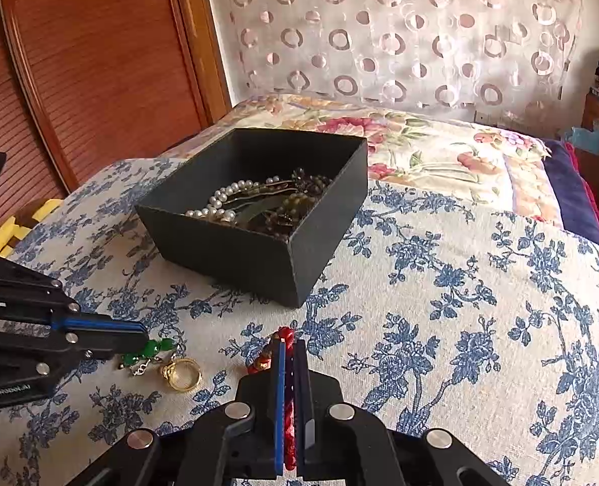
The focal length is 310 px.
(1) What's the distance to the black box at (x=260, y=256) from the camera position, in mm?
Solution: 164
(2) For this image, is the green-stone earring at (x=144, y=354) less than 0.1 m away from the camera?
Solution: No.
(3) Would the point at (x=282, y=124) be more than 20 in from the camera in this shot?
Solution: Yes.
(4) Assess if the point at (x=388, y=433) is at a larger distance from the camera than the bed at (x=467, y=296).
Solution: No.
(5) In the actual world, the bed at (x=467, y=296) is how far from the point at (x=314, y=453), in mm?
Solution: 153
